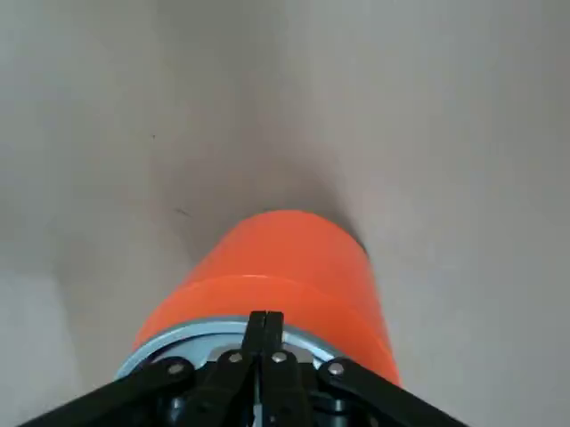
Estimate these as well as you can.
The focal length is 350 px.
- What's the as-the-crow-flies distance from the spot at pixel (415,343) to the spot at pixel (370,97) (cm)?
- 24.9 cm
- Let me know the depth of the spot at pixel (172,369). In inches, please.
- 4.1 in
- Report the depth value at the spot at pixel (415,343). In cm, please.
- 35.5 cm
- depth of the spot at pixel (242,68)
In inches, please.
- 12.1 in
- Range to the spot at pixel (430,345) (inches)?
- 13.9 in
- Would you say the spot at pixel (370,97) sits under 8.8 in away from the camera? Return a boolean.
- False
